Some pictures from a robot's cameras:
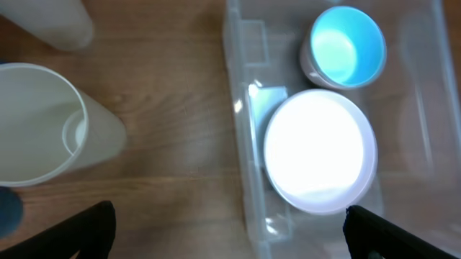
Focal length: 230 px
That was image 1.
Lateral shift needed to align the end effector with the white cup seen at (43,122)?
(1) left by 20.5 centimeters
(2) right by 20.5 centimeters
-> (1)
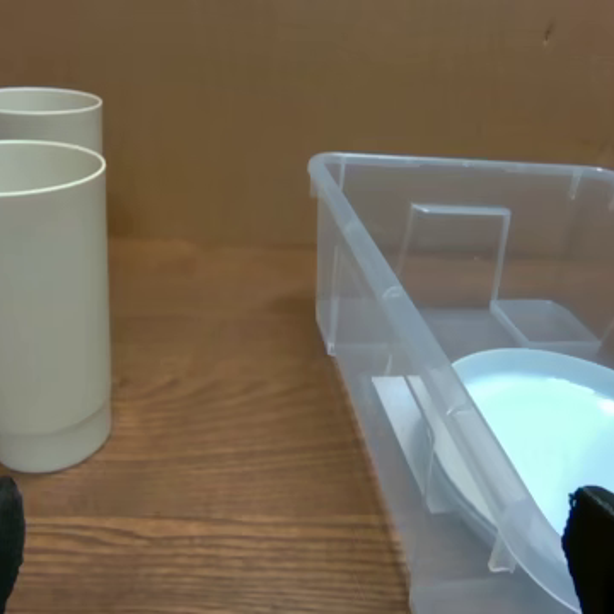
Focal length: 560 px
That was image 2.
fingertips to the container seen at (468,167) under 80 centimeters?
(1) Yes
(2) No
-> (1)
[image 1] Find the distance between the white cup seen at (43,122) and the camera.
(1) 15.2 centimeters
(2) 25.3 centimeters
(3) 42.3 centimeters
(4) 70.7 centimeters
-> (2)
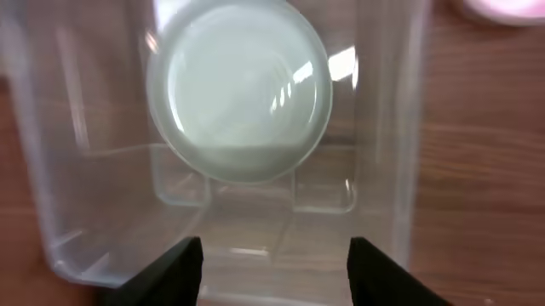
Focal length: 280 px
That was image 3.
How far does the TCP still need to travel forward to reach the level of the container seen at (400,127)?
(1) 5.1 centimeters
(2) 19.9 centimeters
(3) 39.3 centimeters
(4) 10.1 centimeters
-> (2)
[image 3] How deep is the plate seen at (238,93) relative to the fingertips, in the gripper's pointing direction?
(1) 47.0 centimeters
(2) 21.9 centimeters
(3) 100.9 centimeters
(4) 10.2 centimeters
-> (2)
